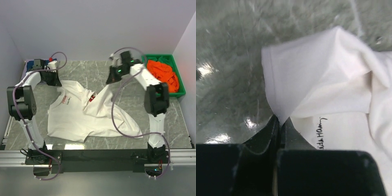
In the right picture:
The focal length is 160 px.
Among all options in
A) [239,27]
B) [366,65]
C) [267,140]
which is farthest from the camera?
[366,65]

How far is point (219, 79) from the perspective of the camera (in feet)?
0.58

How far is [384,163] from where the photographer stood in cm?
30.0

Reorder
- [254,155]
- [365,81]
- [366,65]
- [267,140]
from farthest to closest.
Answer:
[365,81], [366,65], [267,140], [254,155]

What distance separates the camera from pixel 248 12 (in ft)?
0.57

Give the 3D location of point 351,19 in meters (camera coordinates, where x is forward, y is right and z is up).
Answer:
(0.229, 0.082, 0.112)

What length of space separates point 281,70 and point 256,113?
6.8 centimetres

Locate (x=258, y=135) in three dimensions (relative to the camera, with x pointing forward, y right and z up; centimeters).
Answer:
(9.3, -2.1, -2.2)

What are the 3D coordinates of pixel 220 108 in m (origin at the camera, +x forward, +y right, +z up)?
(0.183, -0.086, -0.013)

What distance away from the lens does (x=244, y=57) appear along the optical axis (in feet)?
0.60

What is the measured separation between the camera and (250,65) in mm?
187

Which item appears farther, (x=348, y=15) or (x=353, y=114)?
(x=353, y=114)

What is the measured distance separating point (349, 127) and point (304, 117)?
8.6 centimetres

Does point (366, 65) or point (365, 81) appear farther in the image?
point (365, 81)

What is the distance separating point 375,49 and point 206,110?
258 mm

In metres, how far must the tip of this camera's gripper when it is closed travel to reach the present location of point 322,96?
0.08

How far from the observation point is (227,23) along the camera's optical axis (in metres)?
0.17

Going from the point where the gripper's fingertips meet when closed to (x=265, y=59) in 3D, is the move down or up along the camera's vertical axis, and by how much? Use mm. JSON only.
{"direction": "up", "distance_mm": 62}

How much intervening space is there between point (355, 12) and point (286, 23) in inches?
4.19

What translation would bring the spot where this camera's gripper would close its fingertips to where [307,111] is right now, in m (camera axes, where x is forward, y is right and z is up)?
(0.060, 0.029, 0.001)

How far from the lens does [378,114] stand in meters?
0.25

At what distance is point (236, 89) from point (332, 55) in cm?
11.7

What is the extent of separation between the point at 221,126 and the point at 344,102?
0.545 feet

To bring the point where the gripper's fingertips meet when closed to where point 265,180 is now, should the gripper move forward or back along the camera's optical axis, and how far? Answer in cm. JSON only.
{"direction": "back", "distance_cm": 8.8}

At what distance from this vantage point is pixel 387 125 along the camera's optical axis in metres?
0.26

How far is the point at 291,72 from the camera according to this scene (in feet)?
0.56

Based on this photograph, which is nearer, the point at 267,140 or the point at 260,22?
the point at 267,140
